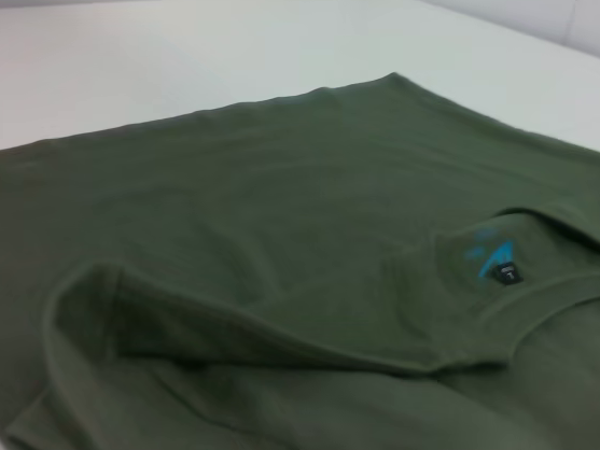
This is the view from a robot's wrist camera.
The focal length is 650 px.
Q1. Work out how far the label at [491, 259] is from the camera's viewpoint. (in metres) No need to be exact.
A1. 0.40

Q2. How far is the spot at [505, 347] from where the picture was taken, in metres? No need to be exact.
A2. 0.33

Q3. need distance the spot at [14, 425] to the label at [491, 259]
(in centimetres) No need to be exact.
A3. 27

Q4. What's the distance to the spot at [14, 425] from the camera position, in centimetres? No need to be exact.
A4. 26

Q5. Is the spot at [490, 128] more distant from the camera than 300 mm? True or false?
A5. true

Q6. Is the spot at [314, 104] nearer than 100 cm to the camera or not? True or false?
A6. true

